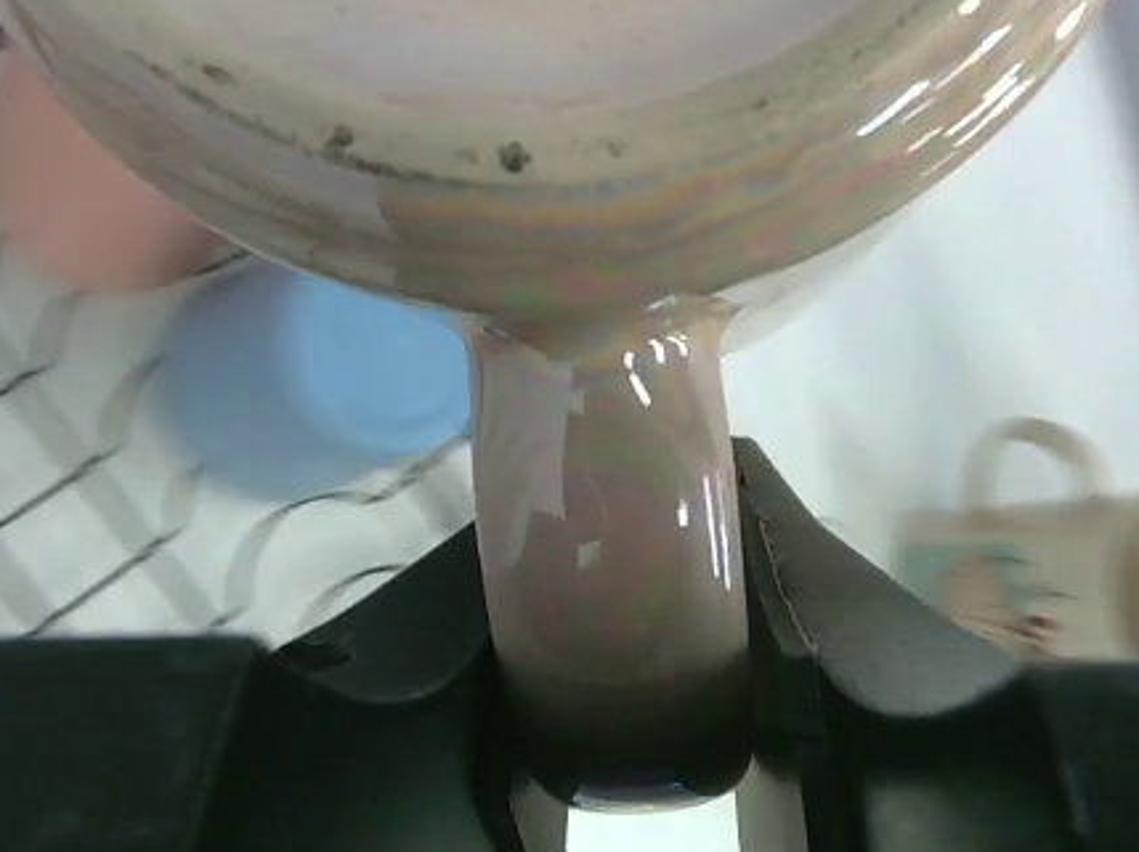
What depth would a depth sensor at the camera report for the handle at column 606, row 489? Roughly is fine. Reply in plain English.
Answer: Depth: 8 cm.
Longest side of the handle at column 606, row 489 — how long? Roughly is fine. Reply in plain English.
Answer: around 4 cm
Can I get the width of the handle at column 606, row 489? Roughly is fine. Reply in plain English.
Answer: My estimate is 2 cm.
